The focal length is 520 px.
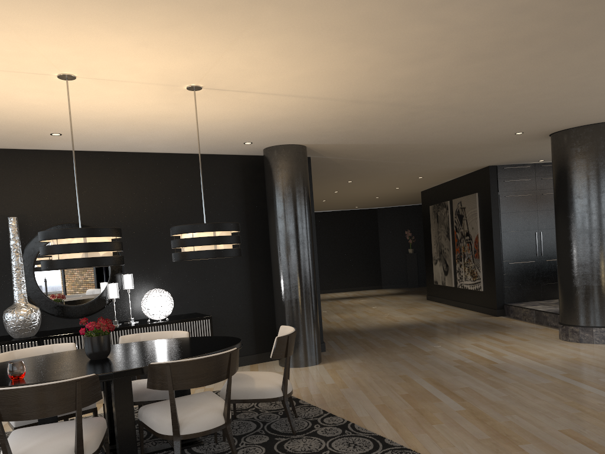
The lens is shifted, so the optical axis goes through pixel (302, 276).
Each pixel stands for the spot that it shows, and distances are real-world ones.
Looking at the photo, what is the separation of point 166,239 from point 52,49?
331 cm

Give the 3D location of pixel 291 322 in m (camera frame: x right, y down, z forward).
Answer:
(-0.13, 0.56, 6.43)

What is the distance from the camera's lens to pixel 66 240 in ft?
11.3

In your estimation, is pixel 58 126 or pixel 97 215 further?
pixel 97 215

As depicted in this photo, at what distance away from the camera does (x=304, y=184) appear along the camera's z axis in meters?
6.45

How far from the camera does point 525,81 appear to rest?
4.48m

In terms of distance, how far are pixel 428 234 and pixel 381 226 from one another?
4.81 meters

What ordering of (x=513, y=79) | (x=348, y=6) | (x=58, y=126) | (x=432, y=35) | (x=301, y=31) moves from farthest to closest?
(x=58, y=126), (x=513, y=79), (x=432, y=35), (x=301, y=31), (x=348, y=6)

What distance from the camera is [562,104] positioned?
537cm

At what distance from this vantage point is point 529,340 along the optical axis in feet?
23.3

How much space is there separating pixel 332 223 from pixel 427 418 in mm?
13508

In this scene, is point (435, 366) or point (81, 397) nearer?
point (81, 397)

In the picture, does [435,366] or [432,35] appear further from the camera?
[435,366]

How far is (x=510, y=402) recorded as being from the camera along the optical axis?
176 inches

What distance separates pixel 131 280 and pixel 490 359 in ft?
14.0

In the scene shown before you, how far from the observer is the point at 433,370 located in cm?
580

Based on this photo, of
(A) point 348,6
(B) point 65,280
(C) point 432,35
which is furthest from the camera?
(B) point 65,280

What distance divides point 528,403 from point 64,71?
4.39m

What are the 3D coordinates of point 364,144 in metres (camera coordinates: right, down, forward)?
(0.79, -1.69, 6.68)

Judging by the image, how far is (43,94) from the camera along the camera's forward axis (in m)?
3.93

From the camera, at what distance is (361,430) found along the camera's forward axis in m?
4.03

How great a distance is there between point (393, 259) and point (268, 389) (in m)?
14.0

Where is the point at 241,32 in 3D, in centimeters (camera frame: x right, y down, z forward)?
(-36, -145, 308)
